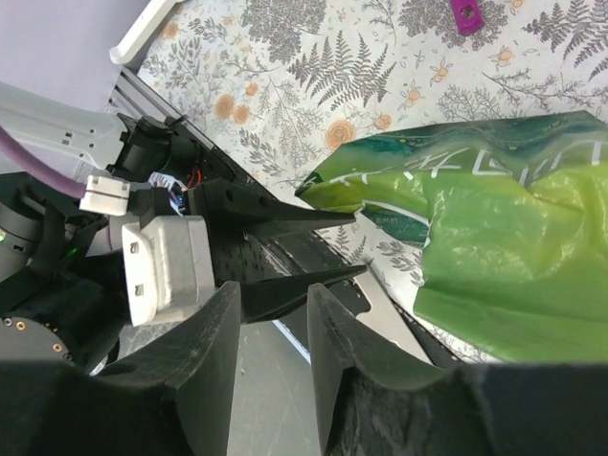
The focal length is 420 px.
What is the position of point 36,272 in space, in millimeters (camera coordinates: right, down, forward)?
(-165, 27, 242)

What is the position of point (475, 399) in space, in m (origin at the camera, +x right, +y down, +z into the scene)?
(0.013, 0.013, 0.033)

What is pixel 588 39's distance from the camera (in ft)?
1.29

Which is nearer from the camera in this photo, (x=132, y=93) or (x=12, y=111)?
(x=12, y=111)

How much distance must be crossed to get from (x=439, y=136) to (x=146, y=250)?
24.6 cm

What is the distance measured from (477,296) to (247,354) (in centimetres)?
39.6

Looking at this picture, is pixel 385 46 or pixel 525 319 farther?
pixel 385 46

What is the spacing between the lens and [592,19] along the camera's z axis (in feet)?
1.29

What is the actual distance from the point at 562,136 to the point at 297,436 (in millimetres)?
429

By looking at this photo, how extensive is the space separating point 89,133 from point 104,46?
1.219 feet

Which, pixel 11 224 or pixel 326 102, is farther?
pixel 326 102

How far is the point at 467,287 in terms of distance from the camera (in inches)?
9.33

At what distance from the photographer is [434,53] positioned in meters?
0.47

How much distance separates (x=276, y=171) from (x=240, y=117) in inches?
4.49

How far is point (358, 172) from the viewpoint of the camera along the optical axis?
1.050 ft

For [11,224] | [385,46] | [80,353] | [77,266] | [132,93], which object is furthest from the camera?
[132,93]

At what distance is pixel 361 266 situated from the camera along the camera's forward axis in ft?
1.02

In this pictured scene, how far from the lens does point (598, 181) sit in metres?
0.21

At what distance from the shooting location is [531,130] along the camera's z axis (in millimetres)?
302

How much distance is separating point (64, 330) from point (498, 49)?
0.46 metres

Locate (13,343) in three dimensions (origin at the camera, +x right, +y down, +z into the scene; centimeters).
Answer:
(-15.1, 6.0, 20.2)

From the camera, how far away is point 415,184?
0.857 feet

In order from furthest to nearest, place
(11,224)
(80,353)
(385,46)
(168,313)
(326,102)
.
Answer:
(326,102) > (385,46) > (11,224) > (80,353) > (168,313)
